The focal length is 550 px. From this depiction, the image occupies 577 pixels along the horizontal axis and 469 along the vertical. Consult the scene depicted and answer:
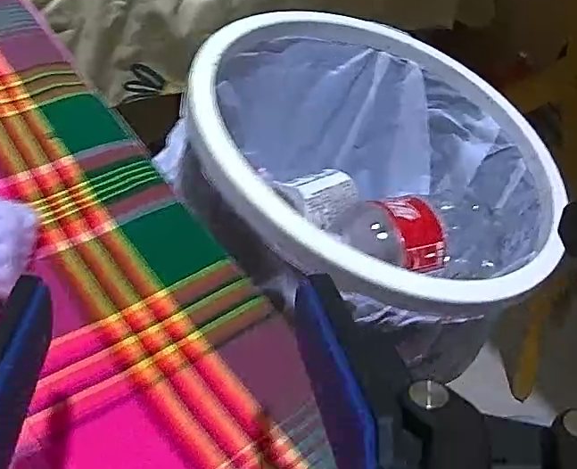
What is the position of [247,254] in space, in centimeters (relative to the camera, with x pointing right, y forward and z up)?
(-1.9, 25.6, -0.9)

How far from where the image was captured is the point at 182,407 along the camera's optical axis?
0.559 feet

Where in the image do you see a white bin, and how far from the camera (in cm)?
(448, 289), 23.3 cm

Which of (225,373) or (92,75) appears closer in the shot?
(225,373)

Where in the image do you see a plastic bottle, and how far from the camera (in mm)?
[403,231], 285 mm

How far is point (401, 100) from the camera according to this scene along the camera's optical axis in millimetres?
407

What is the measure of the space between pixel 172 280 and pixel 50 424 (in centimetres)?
7.1

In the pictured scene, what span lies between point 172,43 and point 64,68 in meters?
0.42

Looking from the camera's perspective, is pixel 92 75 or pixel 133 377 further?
pixel 92 75

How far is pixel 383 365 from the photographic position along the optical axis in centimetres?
9.4

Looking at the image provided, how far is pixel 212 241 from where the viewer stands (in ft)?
0.72

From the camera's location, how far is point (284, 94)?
1.241 ft

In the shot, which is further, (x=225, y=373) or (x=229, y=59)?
(x=229, y=59)

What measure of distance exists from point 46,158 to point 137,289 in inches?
2.91

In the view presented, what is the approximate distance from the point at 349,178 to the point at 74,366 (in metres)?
0.27

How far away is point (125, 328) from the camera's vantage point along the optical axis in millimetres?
181

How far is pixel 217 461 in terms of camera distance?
162mm

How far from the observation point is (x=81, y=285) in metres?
0.18

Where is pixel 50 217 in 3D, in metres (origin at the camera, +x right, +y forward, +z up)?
(-0.092, 0.199, 0.005)

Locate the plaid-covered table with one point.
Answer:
(91,423)
